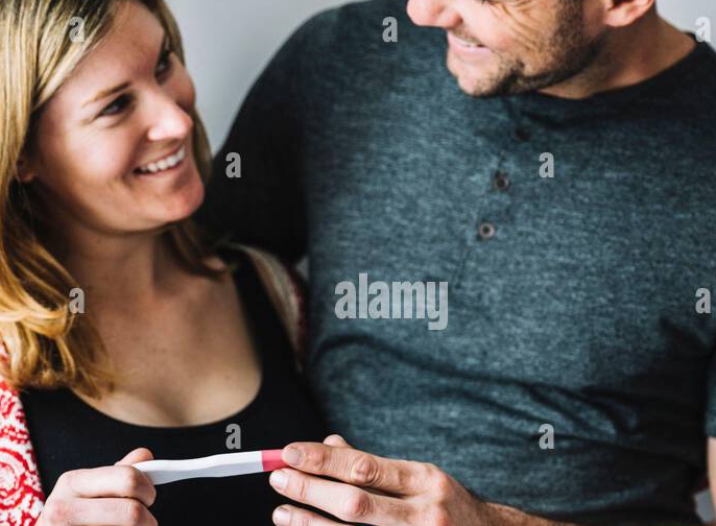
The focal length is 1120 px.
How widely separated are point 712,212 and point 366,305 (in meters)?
0.35

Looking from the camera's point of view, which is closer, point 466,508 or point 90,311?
point 466,508

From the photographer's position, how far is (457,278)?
3.70ft

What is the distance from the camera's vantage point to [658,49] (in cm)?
115

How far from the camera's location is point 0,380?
3.30 feet

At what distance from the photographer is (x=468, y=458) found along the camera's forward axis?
112 centimetres

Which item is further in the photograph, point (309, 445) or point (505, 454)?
point (505, 454)

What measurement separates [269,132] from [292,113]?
0.03 meters

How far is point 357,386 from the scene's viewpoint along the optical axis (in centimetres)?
115

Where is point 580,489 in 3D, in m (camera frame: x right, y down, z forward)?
(0.23, 0.23, 1.12)

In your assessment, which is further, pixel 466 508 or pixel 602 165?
pixel 602 165

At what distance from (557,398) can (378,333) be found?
193 mm

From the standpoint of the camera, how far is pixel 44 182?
1.08 meters

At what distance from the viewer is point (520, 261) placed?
3.66 feet

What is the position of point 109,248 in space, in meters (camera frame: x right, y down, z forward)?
(-0.25, -0.01, 1.13)

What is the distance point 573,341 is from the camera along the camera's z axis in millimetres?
1108

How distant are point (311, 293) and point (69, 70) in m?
0.36

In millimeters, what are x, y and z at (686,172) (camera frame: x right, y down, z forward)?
(325, -89, 1108)

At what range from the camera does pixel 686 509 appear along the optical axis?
3.90ft

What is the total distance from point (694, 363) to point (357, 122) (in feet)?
1.41

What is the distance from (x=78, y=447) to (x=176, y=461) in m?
0.17
